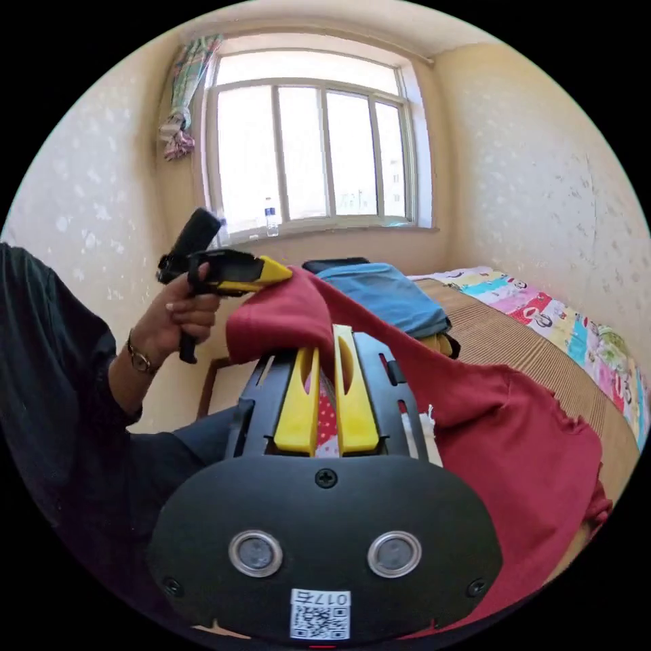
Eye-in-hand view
Of the spot at pixel (197, 195) and the spot at pixel (467, 222), the shallower in depth is the spot at pixel (197, 195).
Of the pair the spot at pixel (462, 316) and the spot at pixel (390, 178), the one farther out is the spot at pixel (390, 178).
Taking depth into account, the spot at pixel (462, 316) and the spot at pixel (197, 195) are 2.21 m apart.
